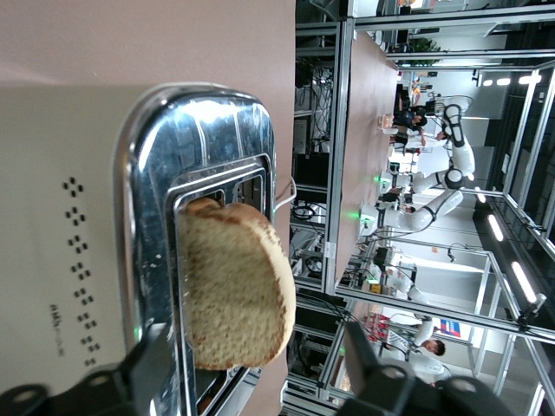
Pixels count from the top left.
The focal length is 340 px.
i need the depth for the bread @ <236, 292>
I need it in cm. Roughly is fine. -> Roughly 18cm.
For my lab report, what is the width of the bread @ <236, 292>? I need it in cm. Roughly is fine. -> Roughly 6cm.
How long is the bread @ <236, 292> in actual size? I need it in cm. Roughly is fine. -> Roughly 10cm.
